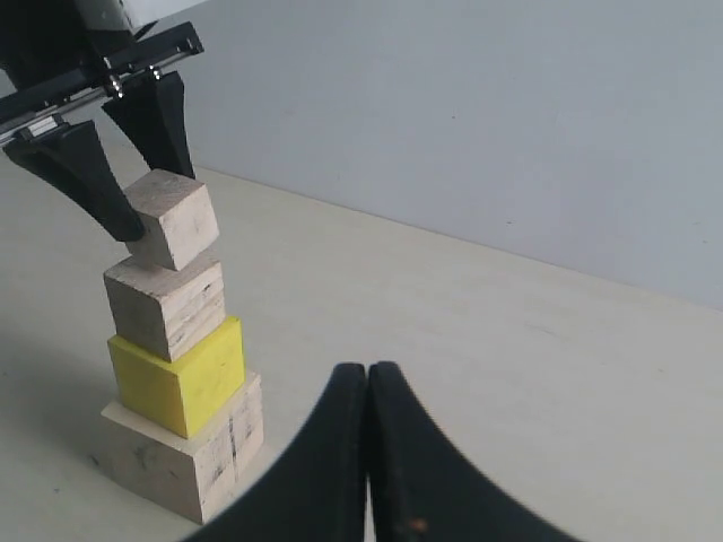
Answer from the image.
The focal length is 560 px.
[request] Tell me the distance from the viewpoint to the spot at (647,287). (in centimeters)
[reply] 68.1
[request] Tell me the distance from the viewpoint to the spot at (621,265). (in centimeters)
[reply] 68.2
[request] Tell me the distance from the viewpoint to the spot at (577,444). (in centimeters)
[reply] 48.2
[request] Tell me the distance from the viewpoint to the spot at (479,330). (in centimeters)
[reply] 60.0
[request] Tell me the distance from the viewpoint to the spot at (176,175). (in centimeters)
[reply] 33.2
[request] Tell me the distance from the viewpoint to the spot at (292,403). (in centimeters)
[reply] 49.5
